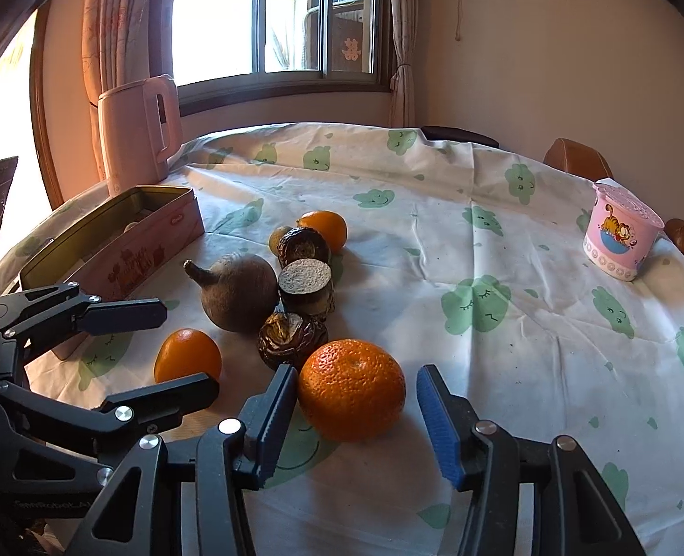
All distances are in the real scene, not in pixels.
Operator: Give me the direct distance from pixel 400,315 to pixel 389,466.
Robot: 0.09 m
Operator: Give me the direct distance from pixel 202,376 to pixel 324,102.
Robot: 1.87 m
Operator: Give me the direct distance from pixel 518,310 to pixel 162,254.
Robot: 0.30 m
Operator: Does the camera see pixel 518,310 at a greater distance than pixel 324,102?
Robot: No
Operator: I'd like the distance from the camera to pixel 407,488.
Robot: 0.09 m
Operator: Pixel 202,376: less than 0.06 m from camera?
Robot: No
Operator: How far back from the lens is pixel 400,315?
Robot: 0.17 m
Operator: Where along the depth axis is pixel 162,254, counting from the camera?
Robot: 0.22 m
